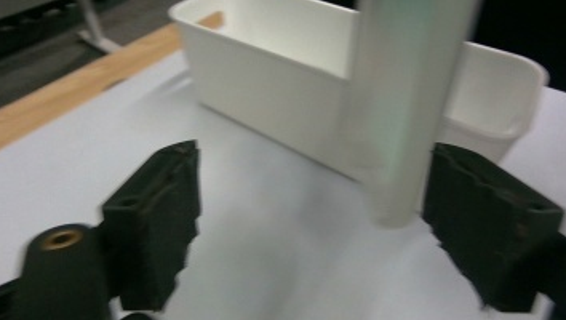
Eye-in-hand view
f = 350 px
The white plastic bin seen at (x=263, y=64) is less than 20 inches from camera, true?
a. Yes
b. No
a
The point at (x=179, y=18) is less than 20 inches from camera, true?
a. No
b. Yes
b
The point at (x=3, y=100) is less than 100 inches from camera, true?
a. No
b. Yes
b
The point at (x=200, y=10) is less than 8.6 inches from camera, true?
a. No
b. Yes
a
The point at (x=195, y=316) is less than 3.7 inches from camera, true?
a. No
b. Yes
a
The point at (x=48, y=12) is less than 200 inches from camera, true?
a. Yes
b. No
a
